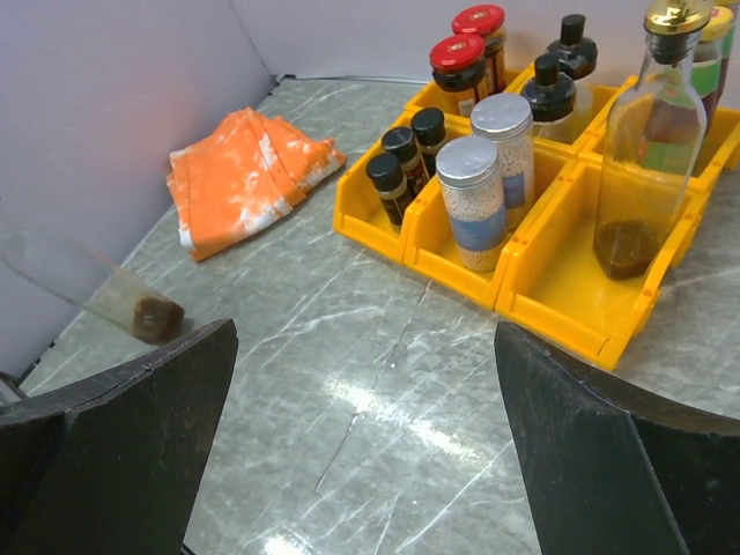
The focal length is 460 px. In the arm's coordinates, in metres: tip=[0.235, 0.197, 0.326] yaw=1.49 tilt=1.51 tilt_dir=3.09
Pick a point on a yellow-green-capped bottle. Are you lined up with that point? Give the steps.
Yellow-green-capped bottle: pixel (719, 35)
Going straight down, the gripper lands at: (493, 500)
Error right in the image ≈ 0.243 m
Error up in the image ≈ 0.296 m
Image right, in the arm's axes = (cos(yaw), sin(yaw)) = (cos(1.49), sin(1.49)) = (0.081, 0.997)
Image up, in the arm's axes = (-sin(yaw), cos(yaw)) = (-0.997, 0.081)
Move = error right × image right + error up × image up = 0.243 × (0.081, 0.997) + 0.296 × (-0.997, 0.081) = (-0.275, 0.266) m
Target = tip + move = (0.235, 0.197) + (-0.275, 0.266) = (-0.040, 0.463) m
Length of the move = √((-0.275)² + 0.266²) = 0.383 m
Lined up (within 0.02 m)? 0.383 ≥ 0.02, so no
